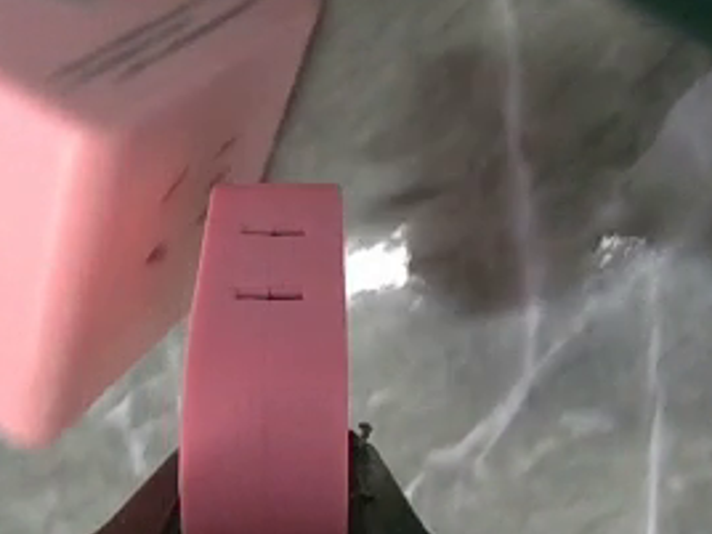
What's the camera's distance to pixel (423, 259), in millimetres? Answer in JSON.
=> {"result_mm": 179}
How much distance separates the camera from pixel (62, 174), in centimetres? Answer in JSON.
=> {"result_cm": 12.1}
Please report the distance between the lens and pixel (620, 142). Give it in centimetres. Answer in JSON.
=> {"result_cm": 15.5}
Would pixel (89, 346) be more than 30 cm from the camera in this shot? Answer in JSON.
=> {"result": false}
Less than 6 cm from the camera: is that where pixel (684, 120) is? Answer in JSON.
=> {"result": false}
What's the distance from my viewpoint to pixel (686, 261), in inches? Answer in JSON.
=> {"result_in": 6.3}
